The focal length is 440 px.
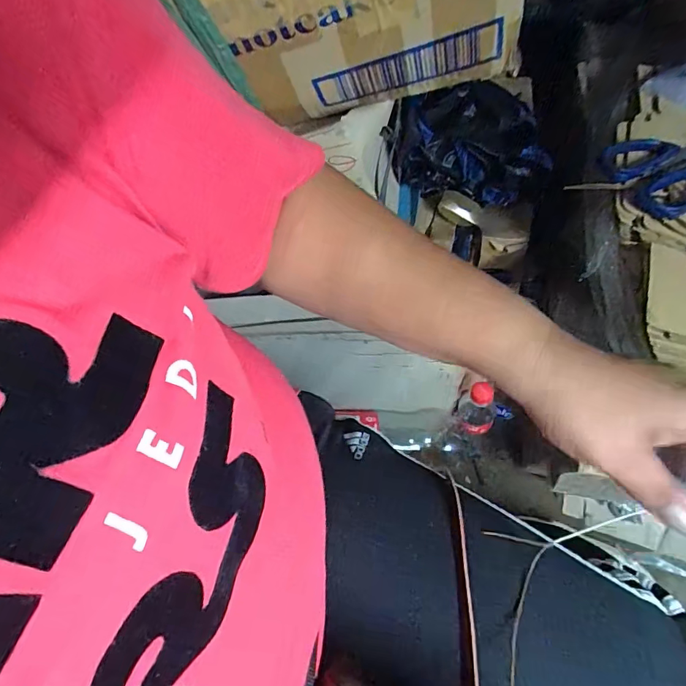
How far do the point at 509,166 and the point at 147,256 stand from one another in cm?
43.4

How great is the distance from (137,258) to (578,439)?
0.716 ft

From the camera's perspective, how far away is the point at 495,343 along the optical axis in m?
0.23

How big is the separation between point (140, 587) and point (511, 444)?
681mm

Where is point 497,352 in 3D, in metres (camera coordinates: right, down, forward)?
(0.080, 0.005, 0.228)

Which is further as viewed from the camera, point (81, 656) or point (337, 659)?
point (337, 659)

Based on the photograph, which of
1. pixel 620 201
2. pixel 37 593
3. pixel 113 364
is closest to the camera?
pixel 37 593

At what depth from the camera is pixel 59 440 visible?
117 mm

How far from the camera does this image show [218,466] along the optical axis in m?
0.15

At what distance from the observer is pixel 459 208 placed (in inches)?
19.30

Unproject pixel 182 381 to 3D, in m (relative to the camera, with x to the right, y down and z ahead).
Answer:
(-0.052, 0.012, 0.144)

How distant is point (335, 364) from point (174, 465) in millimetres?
477

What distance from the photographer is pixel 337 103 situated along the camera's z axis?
16.21 inches

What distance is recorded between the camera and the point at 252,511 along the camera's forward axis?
0.17 meters

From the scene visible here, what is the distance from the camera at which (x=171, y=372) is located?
143mm

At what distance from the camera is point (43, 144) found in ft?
0.41

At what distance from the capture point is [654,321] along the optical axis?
31.4cm

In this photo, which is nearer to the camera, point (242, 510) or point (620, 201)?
point (242, 510)

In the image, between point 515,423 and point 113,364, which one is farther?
point 515,423

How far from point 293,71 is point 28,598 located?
39.6 cm

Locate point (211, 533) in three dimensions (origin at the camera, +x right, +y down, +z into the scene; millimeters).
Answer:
(-43, 62, 144)

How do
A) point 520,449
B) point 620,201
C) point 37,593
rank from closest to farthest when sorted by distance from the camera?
point 37,593
point 620,201
point 520,449

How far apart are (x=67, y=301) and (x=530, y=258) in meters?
0.45
